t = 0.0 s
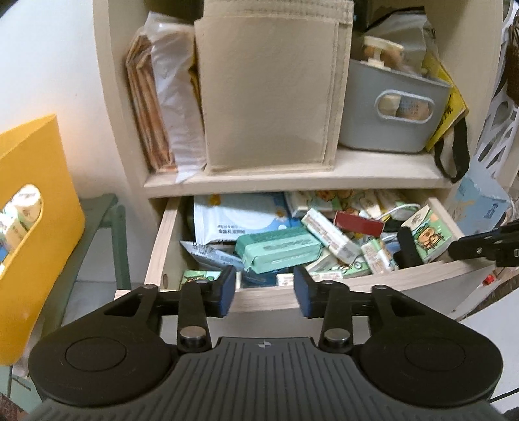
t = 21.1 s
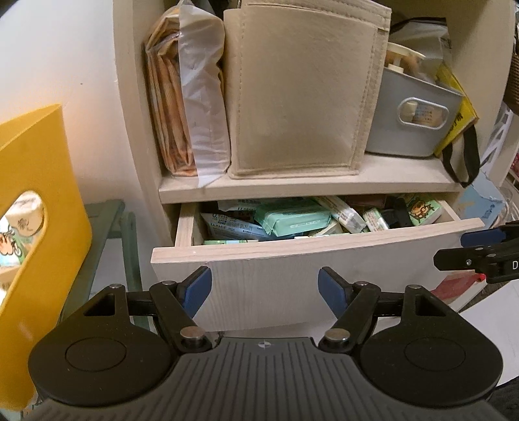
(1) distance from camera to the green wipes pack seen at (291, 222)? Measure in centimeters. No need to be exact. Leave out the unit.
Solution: 25
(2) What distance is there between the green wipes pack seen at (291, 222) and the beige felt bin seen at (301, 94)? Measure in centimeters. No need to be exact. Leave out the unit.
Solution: 13
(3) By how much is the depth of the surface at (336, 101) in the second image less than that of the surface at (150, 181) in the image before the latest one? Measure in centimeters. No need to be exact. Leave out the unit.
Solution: 5
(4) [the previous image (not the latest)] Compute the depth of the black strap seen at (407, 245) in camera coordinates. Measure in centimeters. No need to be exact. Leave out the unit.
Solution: 24
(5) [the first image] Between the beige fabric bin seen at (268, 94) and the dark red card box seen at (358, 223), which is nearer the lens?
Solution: beige fabric bin
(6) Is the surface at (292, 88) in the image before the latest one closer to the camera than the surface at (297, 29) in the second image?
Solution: No
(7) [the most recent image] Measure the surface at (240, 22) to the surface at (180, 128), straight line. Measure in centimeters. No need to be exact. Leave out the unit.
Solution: 10
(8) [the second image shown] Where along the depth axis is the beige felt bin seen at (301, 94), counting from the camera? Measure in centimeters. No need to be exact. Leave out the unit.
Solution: 17
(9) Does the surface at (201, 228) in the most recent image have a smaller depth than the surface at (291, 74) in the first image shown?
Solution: No
